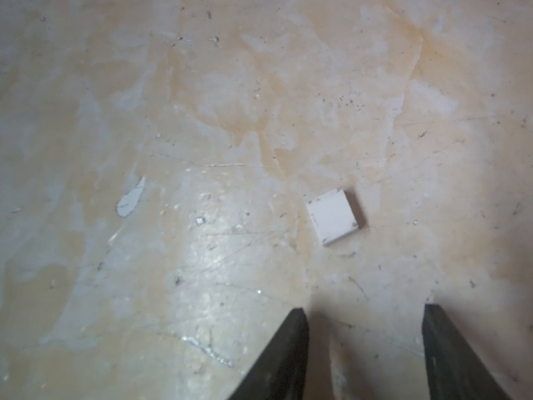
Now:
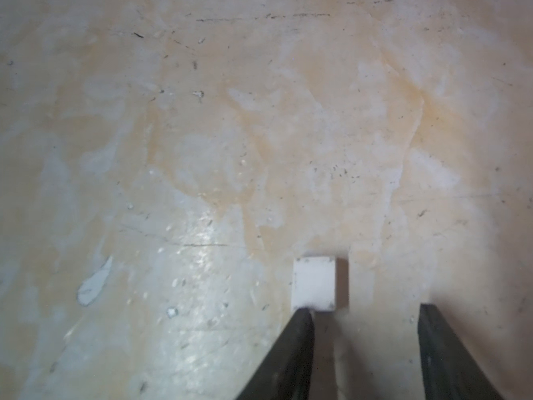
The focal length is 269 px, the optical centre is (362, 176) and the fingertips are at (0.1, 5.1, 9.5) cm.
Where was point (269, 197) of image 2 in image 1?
[283, 124]
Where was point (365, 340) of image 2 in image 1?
[372, 240]
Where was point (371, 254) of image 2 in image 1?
[377, 169]
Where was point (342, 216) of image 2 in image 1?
[350, 138]
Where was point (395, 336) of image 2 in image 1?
[400, 236]
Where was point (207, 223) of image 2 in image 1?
[227, 147]
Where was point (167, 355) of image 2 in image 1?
[197, 255]
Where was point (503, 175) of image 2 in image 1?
[498, 100]
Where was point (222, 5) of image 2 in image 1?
out of view
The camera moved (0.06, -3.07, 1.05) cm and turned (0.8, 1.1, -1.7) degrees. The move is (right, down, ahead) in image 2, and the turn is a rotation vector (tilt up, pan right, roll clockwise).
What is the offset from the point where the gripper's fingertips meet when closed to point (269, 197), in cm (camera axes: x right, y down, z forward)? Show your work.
In image 1: (283, 124)
Lens distortion: small
With the camera's turn undone = (283, 124) rotated by (-0.8, -1.1, 1.7) degrees = (279, 125)
Disparity in y = 125 − 197 = -72 px
Pixels from centre = 125 − 176 = -51 px
Depth = (focal length × move down − pixels from centre × move ahead) ÷ disparity = (269 × (-3.07) − (-51) × 1.05) ÷ (-72) = (-825.83 − (-53.55)) ÷ (-72) = -772.28 ÷ (-72) = 10.7 cm
Right of the camera = (x − centre x) × depth ÷ focal length = (269 − 362) × 10.7 ÷ 269 = -3.7 cm
Down from the camera = (y − centre y) × depth ÷ focal length = (197 − 176) × 10.7 ÷ 269 = 0.8 cm
Offset = (right, down, depth) − fingertips = (-3.7, 0.8, 10.7) − (0.1, 5.1, 9.5) = (-3.8, -4.3, 1.2) cm
If I closed now, would that point be between the fingertips? no
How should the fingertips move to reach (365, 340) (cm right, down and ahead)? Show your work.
In image 1: (372, 240)
Lens distortion: small
With the camera's turn undone = (372, 240) rotated by (-0.8, -1.1, 1.7) degrees = (365, 244)
Disparity in y = 244 − 340 = -96 px
Pixels from centre = 244 − 176 = 68 px
Depth = (focal length × move down − pixels from centre × move ahead) ÷ disparity = (269 × (-3.07) − 68 × 1.05) ÷ (-96) = (-825.83 − 71.4) ÷ (-96) = -897.23 ÷ (-96) = 9.3 cm
Right of the camera ≈ 0.1 cm
Down from the camera ≈ 5.3 cm
Offset = (right, down, depth) − fingertips = (0.1, 5.3, 9.3) − (0.1, 5.1, 9.5) = (0.0, 0.2, -0.2) cm
If I closed now, would that point be between the fingertips? yes
